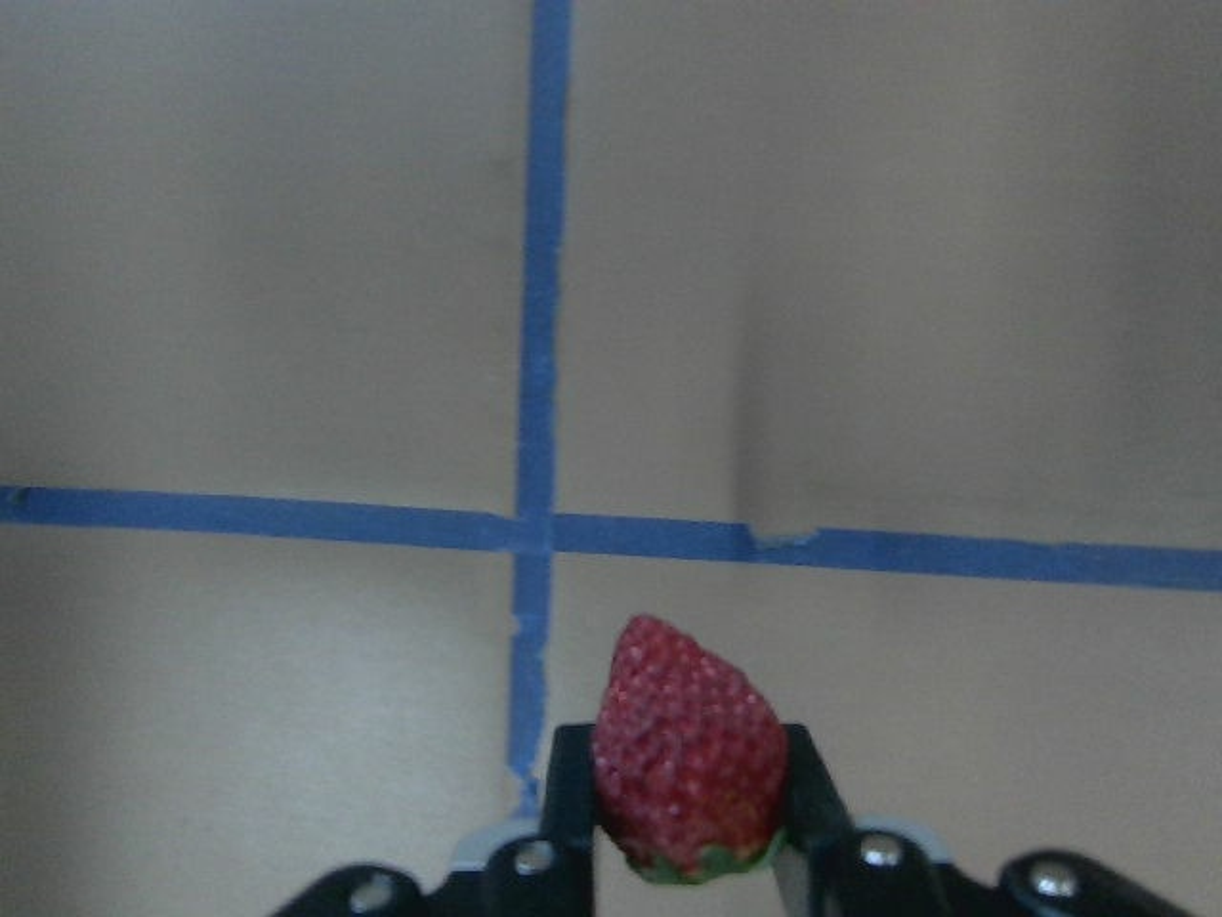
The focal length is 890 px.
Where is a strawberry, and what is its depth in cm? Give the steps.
Pixel: (690, 749)
Edges: (592, 749), (785, 749)
Size in the image = 785 - 592 = 193 px
Physical size ≈ 2.9 cm
Depth = focal length * physical size / size in the image = 890 * 2.9 / 193 = 13.4 cm
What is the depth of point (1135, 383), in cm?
20.5
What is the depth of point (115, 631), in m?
0.229
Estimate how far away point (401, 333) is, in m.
0.217
